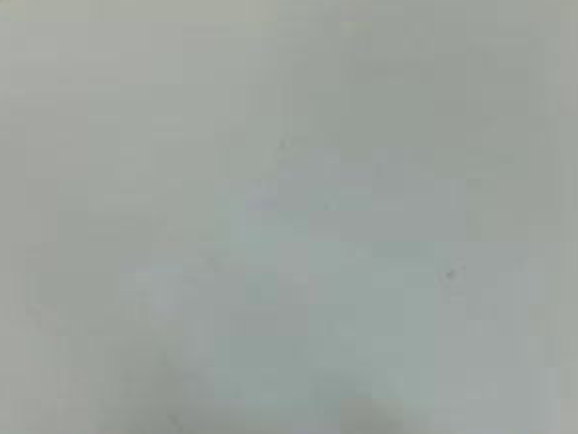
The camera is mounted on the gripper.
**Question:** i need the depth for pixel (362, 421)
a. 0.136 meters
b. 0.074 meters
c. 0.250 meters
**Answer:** c

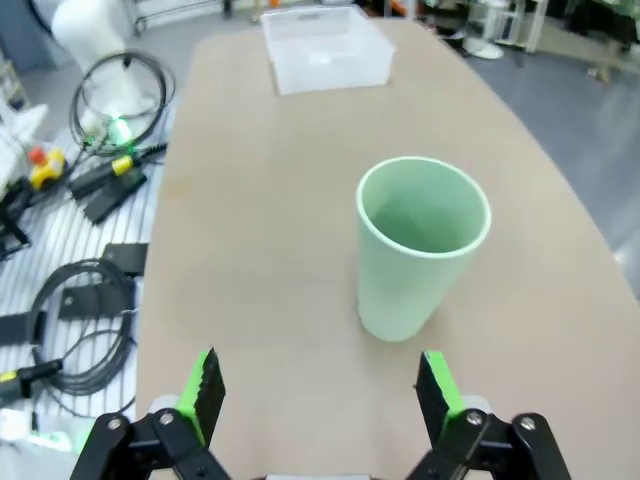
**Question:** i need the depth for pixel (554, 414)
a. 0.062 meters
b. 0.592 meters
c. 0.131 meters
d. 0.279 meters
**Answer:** d

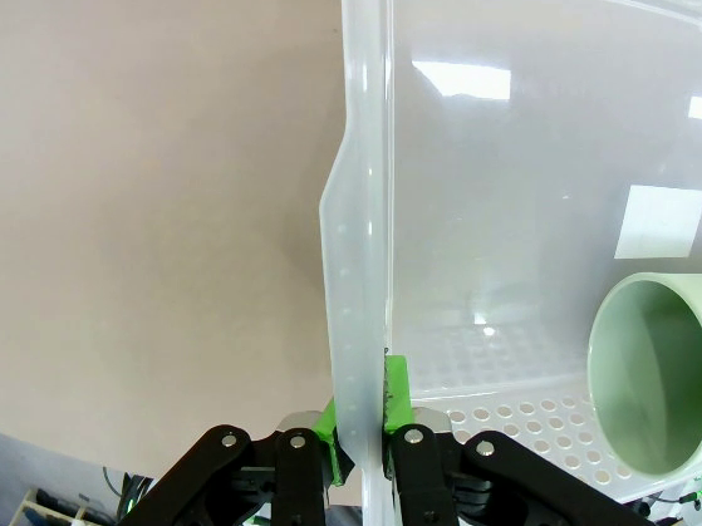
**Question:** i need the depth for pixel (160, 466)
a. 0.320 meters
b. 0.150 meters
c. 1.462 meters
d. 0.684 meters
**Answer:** a

